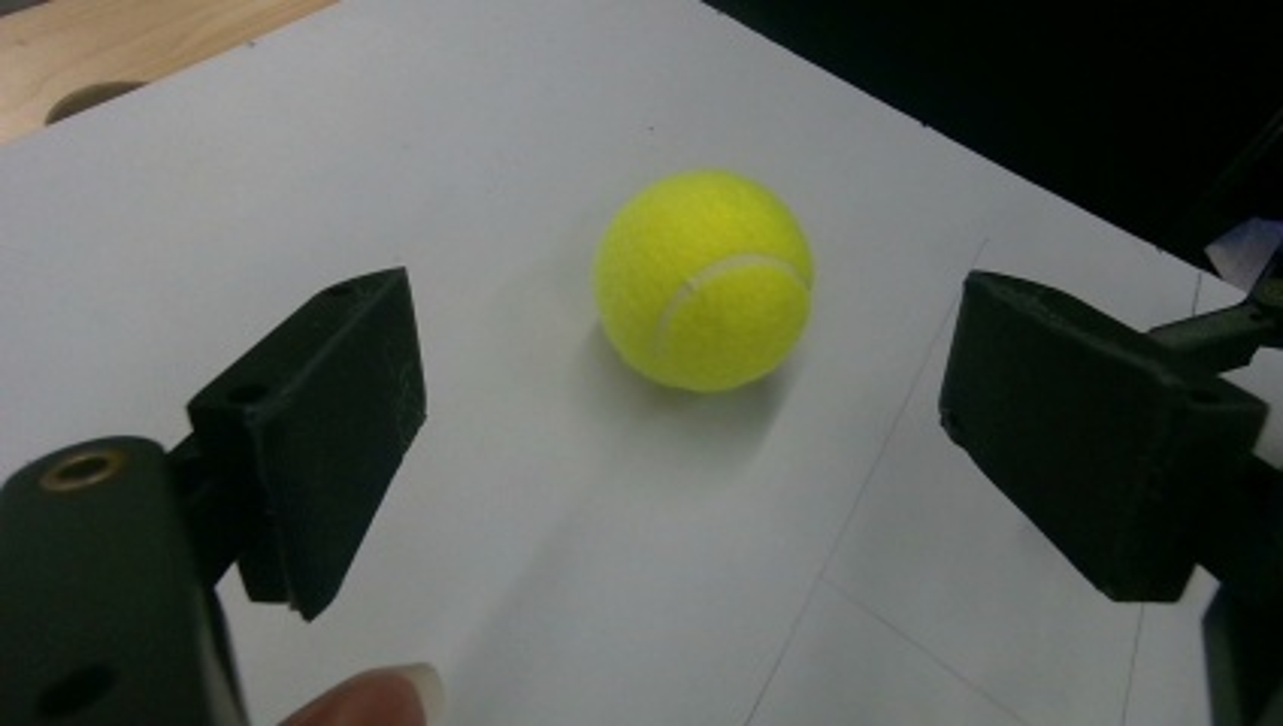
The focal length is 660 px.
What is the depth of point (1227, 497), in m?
0.067
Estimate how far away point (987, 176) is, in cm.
32.5
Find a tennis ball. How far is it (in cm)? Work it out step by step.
Pixel: (700, 267)
Edges: (599, 316), (806, 247)
Apparent size = sqrt((806 - 599)^2 + (316 - 247)^2) = 218 px
True size: about 6.2 cm
Distance from the camera = focal length * true size / apparent size = 660 * 6.2 / 218 = 18.8 cm
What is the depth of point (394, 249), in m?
0.229
